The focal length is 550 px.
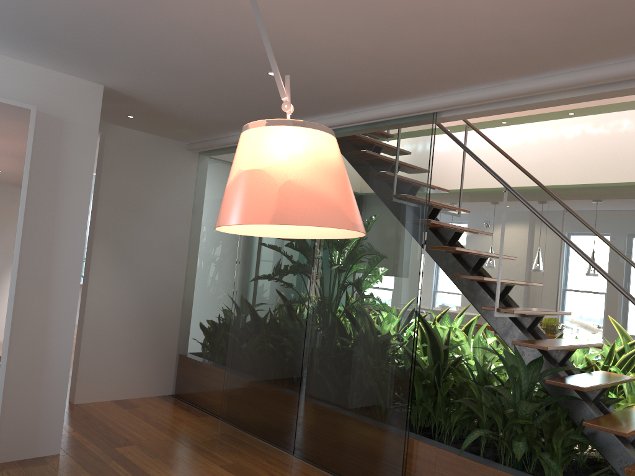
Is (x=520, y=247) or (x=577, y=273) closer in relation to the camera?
(x=577, y=273)

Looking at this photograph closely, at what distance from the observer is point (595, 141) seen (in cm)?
481

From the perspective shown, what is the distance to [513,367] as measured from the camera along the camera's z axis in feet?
11.4

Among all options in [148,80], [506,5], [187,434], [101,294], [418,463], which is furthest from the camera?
[101,294]

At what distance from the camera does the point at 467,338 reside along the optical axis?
16.0 feet

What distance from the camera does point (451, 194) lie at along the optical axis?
600cm

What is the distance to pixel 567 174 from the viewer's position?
4960 millimetres

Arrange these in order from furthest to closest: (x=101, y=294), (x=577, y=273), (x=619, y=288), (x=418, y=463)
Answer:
(x=577, y=273) > (x=101, y=294) > (x=418, y=463) > (x=619, y=288)

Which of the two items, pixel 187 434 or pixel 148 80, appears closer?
pixel 148 80

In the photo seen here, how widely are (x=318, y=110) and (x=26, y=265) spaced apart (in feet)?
6.71

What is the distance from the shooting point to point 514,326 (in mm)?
3259

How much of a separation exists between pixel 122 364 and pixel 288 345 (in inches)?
68.1

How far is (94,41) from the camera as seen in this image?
2.80 meters

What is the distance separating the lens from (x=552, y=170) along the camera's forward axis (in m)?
5.06

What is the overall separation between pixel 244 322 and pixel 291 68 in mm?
2182

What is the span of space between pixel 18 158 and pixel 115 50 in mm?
859

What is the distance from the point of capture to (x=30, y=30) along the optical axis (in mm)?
2727

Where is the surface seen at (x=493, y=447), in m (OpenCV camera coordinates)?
(1.06, 1.26, 3.31)

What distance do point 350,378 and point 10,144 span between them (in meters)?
2.43

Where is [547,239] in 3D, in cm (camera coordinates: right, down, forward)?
(217, 1, 517)

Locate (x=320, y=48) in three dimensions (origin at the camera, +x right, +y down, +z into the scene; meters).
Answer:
(0.01, -0.90, 2.60)

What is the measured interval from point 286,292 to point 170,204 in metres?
1.67

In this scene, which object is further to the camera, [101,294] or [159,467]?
[101,294]
